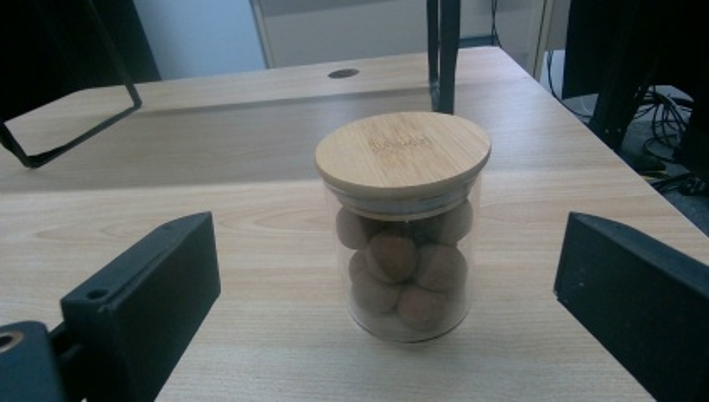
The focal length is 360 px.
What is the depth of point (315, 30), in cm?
163.9
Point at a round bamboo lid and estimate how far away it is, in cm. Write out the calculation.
Position in the image: (407, 158)
Edge pixels: (316, 162), (485, 162)
Size in the image = 485 - 316 = 169 px
True size: about 6.8 cm
Depth = focal length * true size / size in the image = 360 * 6.8 / 169 = 14.5 cm
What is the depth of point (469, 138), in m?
0.158
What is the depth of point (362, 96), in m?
0.492
